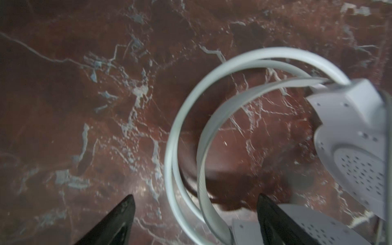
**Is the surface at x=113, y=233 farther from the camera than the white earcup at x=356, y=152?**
No

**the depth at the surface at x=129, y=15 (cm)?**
It's 11.7 cm away.

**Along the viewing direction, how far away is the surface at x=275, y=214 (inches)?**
I'd estimate 2.7 in.

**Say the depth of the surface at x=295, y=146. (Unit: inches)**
Maybe 6.7 in.

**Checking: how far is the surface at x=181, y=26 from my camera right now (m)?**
Maybe 0.125 m.

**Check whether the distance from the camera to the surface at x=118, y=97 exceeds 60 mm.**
Yes

